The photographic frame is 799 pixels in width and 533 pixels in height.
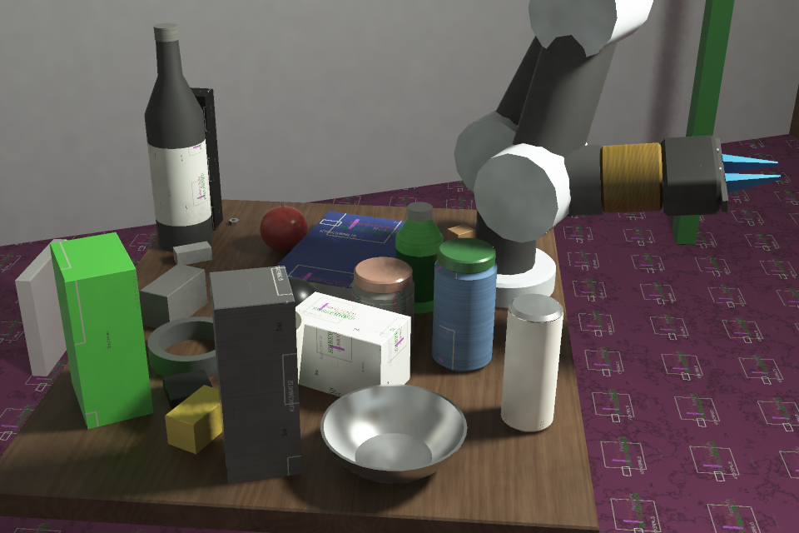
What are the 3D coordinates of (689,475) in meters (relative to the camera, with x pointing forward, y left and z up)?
(2.373, -0.699, -0.505)

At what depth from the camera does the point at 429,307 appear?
120.3 centimetres

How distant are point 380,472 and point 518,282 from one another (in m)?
0.405

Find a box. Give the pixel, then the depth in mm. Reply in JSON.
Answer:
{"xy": [352, 346], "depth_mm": 1001}

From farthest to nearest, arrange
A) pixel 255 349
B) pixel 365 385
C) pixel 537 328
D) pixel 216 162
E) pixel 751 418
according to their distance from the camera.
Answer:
pixel 751 418 → pixel 216 162 → pixel 365 385 → pixel 537 328 → pixel 255 349

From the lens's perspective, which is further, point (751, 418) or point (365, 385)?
point (751, 418)

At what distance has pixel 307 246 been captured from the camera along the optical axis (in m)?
1.308

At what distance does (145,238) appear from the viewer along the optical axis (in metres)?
3.544

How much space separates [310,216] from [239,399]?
623 millimetres

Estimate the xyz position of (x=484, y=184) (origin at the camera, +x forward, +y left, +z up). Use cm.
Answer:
(105.7, -9.2, 8.8)

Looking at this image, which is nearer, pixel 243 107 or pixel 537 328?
pixel 537 328

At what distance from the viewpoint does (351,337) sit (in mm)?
998

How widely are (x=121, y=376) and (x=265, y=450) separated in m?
0.180

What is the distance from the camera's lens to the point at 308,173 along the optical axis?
3809mm

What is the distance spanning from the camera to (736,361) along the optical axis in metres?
2.839

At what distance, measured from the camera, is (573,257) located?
3.442 m

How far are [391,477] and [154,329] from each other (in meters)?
0.418

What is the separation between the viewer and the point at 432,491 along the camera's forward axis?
2.965ft
